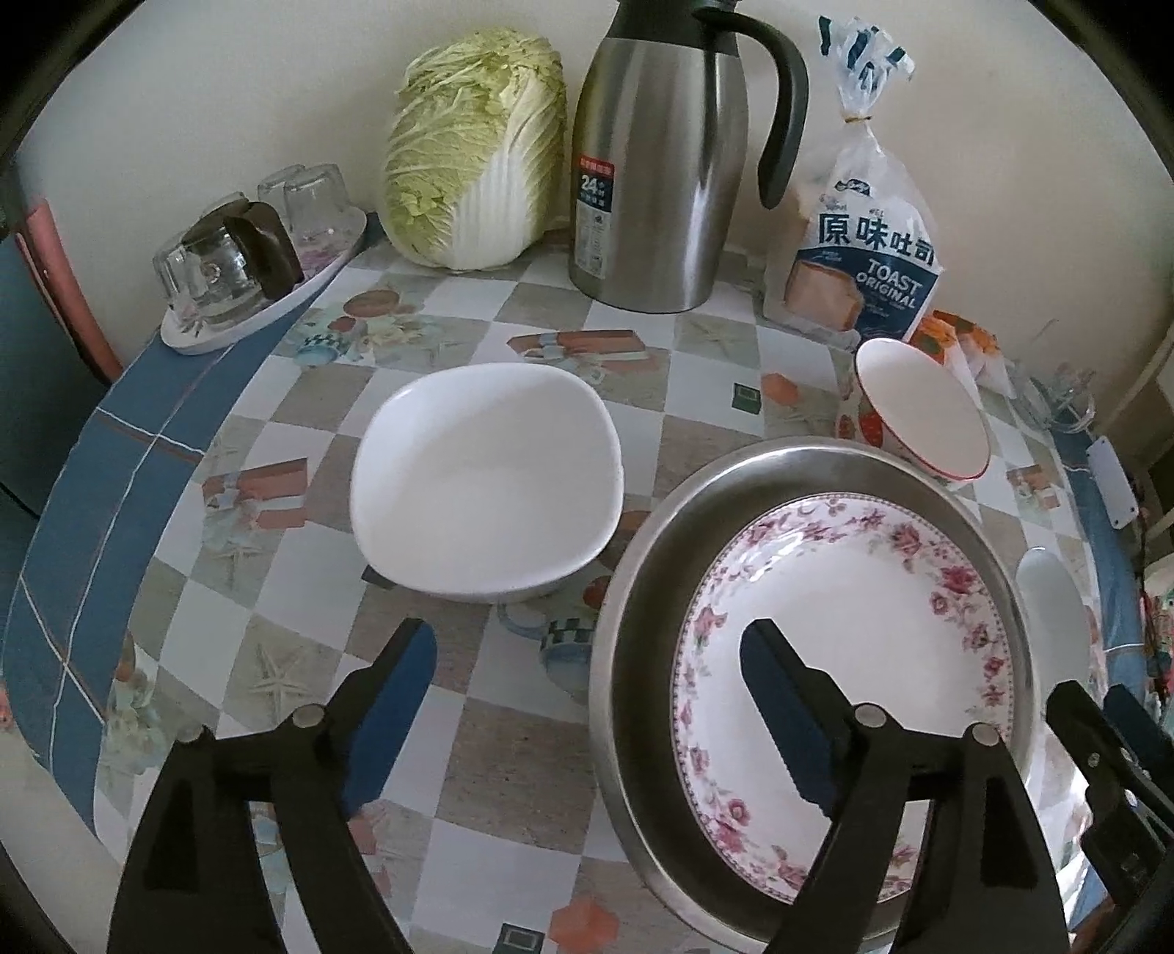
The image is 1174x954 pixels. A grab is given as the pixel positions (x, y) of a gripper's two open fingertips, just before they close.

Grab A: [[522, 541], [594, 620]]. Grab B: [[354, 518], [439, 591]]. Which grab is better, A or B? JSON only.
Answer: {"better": "A", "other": "finger_hits_object"}

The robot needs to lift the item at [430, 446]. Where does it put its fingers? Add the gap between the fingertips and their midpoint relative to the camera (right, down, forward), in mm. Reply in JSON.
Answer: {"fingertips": [[514, 502], [663, 492]], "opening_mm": 69, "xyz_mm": [2, -3, 204]}

